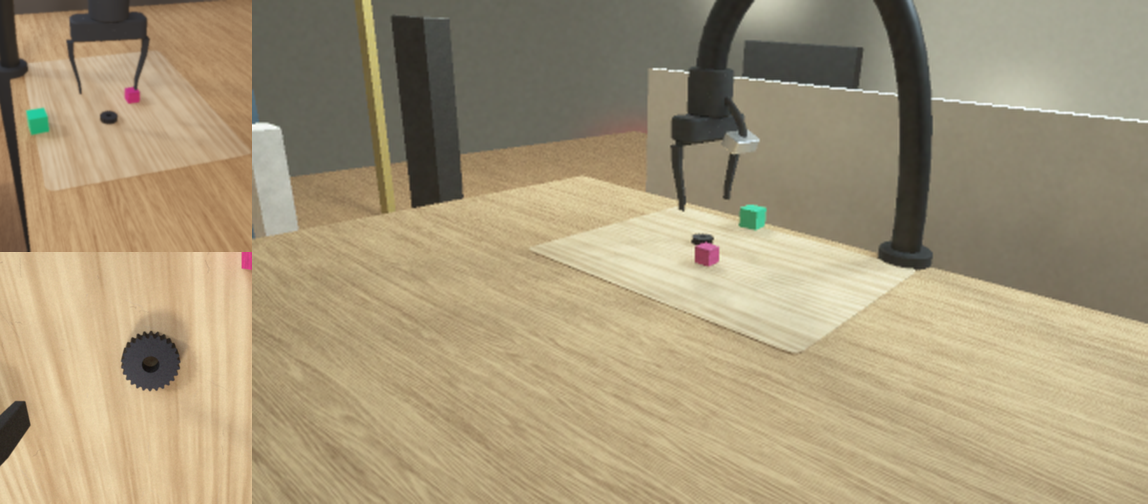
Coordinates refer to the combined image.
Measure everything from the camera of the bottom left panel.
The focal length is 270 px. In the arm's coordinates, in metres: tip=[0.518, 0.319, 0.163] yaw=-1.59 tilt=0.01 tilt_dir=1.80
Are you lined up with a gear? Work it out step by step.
Gear: pixel (154, 372)
Going straight down, the gripper lands at: (148, 358)
Gap right in the image ≈ 0.003 m
Gap up in the image ≈ -0.005 m
Image right, in the arm's axes = (cos(yaw), sin(yaw)) = (cos(-1.59), sin(-1.59)) = (-0.019, -1.000)
Image up, in the arm's axes = (-sin(yaw), cos(yaw)) = (1.000, -0.019)
Move = gap right × image right + gap up × image up = 0.003 × (-0.019, -1.000) + (-0.005) × (1.000, -0.019) = (-0.005, -0.003) m
Goal = tip + move = (0.518, 0.319) + (-0.005, -0.003) = (0.513, 0.316) m
Length of the move = √((-0.005)² + (-0.003)²) = 0.006 m
Lined up (within 0.02 m)? 0.006 < 0.02, so yes
